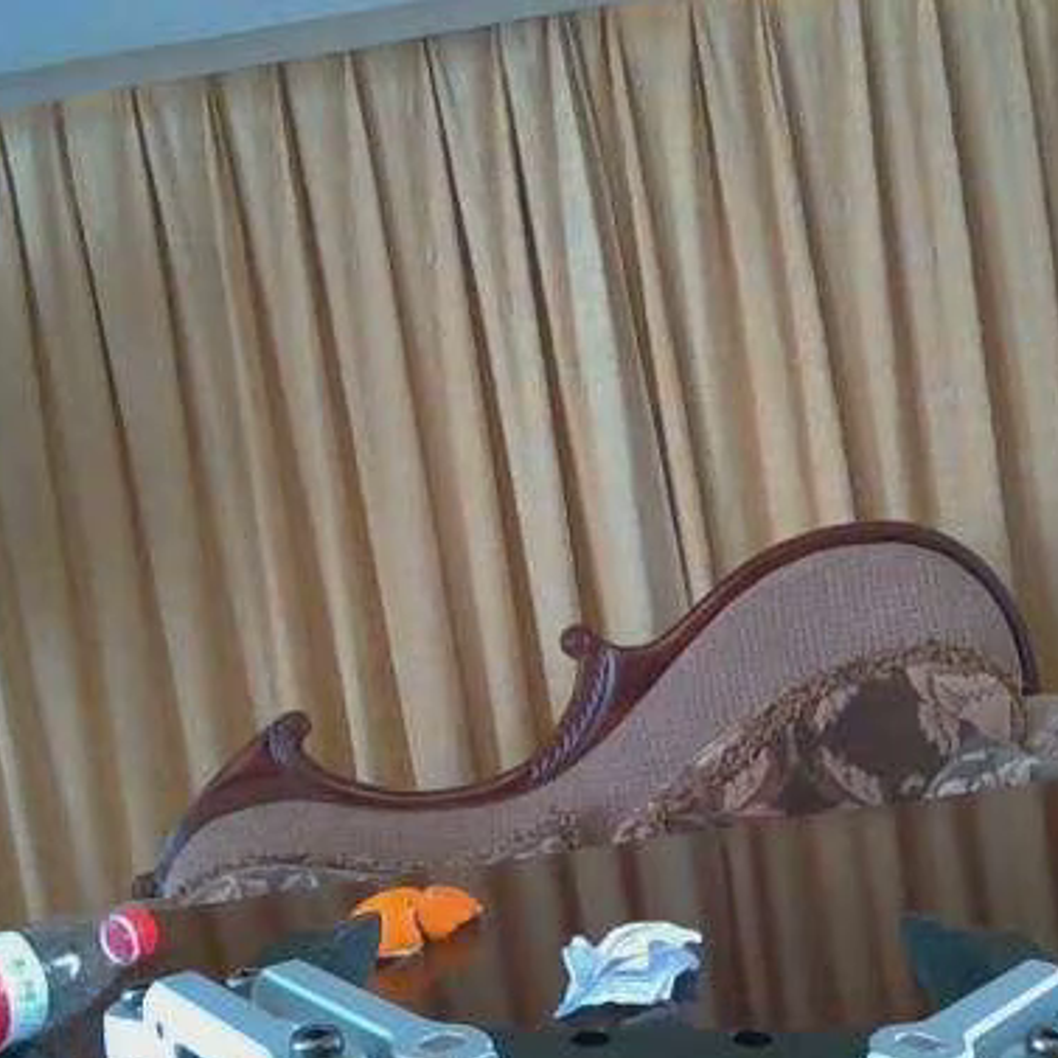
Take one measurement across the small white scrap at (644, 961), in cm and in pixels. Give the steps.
Actual size: about 6.2 cm
Opposite edges: (570, 973), (698, 954)
Size in pixels = sqrt((698 - 570)^2 + (973 - 954)^2) = 129 px
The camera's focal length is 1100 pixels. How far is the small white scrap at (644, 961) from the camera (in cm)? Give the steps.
Depth = focal length * actual size / size in pixels = 1100 * 6.2 / 129 = 52.9 cm
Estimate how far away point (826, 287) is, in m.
2.530
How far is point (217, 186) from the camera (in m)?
2.522
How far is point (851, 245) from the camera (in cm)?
252.6
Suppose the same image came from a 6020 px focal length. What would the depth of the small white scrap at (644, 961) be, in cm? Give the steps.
Depth = focal length * actual size / size in pixels = 6020 * 6.2 / 129 = 289.3 cm
